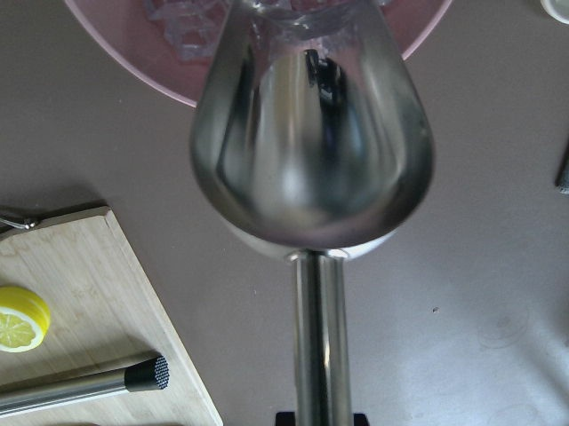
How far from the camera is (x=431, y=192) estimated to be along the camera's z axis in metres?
0.36

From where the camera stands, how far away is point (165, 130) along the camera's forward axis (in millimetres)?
317

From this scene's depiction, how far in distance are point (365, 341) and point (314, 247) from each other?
0.37 m

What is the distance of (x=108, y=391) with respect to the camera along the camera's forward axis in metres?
0.41

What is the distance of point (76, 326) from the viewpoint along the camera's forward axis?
15.39 inches

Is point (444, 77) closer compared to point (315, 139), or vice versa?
point (315, 139)

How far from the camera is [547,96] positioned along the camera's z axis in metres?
0.33

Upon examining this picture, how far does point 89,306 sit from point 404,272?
0.994 feet

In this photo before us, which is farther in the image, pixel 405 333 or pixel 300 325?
pixel 405 333

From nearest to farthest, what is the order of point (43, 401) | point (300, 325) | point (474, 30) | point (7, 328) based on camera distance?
point (300, 325), point (474, 30), point (7, 328), point (43, 401)

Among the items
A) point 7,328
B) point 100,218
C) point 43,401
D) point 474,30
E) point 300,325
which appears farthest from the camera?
point 43,401

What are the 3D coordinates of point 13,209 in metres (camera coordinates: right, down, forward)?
(-0.227, -0.002, 0.342)

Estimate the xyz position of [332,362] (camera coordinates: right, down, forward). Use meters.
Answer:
(0.012, 0.039, 0.105)

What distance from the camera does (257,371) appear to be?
46.9 cm

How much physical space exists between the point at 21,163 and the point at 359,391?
1.424 feet

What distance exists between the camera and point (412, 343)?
0.46m

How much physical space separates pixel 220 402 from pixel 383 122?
1.493ft

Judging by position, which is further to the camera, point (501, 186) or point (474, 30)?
point (501, 186)

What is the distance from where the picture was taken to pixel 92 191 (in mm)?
339

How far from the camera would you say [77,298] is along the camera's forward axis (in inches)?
14.72

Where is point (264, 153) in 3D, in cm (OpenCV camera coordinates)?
(-0.7, -1.9, 13.2)

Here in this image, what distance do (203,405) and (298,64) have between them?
437 millimetres

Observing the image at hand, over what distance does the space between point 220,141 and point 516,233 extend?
13.95 inches
